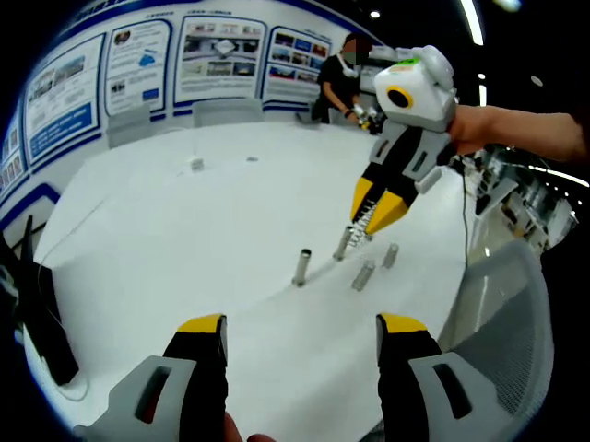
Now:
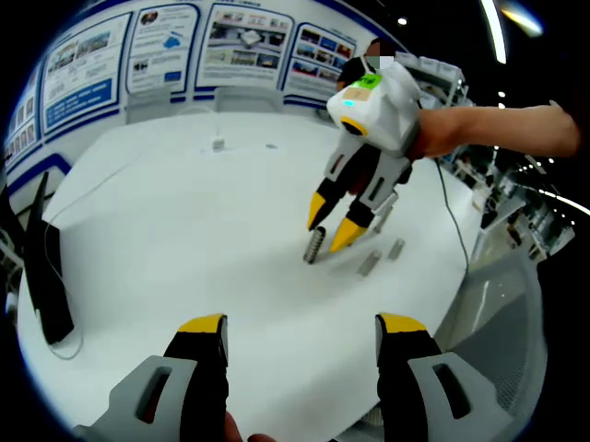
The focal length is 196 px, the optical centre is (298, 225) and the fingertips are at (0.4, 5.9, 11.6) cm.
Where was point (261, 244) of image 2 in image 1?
[251, 269]
